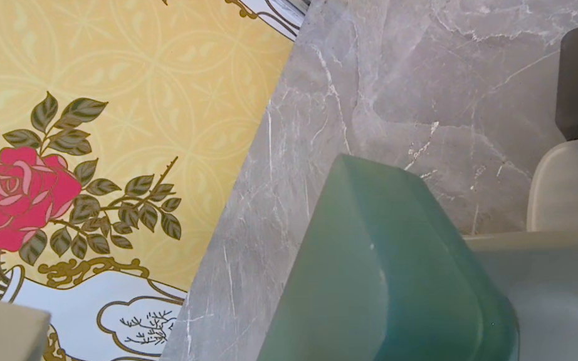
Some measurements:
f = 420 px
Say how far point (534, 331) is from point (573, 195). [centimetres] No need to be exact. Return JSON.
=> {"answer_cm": 8}
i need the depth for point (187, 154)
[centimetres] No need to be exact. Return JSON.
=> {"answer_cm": 70}
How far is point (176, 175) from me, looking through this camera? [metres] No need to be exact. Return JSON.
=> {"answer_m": 0.69}
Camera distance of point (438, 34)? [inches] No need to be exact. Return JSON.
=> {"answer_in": 16}
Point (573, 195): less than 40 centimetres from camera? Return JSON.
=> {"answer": true}
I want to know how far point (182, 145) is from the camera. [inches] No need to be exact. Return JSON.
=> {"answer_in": 27}
